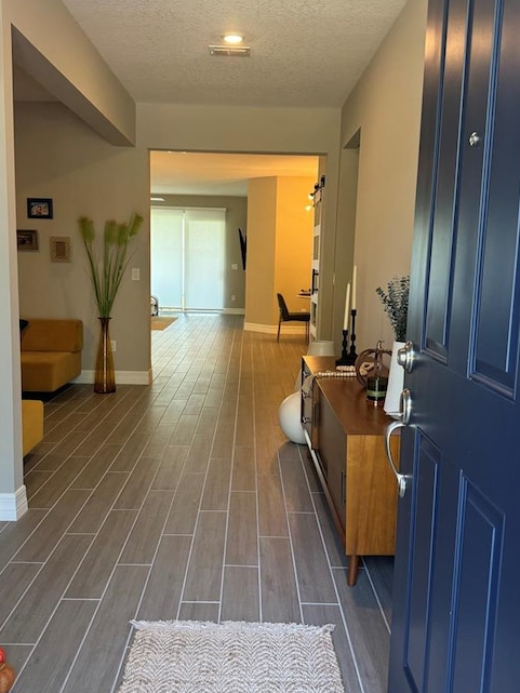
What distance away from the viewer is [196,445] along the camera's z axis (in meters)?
4.23

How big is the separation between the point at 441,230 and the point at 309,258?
30.8 feet

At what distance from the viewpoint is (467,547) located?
3.61 ft

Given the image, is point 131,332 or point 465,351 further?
point 131,332

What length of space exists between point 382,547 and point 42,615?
1.31 metres

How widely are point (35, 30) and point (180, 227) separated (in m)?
11.1

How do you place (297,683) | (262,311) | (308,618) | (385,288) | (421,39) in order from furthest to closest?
1. (262,311)
2. (385,288)
3. (421,39)
4. (308,618)
5. (297,683)

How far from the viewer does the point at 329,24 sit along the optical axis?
367 centimetres

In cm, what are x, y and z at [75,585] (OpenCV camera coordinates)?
(-75, 97, 235)

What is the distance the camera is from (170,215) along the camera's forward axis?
14.0 metres

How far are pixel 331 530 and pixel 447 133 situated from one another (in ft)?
7.01

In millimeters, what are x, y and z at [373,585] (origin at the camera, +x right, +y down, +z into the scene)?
(466, 982, 2410)

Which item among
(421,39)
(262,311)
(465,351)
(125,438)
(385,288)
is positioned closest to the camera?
(465,351)

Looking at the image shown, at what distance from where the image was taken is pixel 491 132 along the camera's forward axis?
103cm

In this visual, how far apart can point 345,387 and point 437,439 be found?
5.82ft

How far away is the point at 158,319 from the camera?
12803 mm

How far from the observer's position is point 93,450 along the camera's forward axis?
408cm

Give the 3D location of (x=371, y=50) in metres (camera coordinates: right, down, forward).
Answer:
(0.77, -2.05, 4.09)

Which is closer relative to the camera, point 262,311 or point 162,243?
point 262,311

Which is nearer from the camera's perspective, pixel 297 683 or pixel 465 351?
pixel 465 351

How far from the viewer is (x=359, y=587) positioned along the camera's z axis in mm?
2389

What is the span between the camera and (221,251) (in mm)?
13953

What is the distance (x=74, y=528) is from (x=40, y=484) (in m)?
0.66
